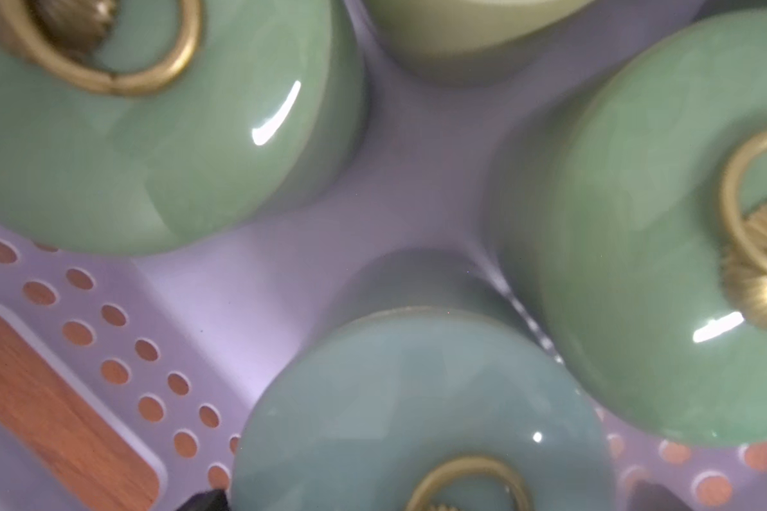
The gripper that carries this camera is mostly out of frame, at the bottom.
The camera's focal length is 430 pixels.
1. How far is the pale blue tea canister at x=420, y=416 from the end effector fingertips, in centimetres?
2.5 centimetres
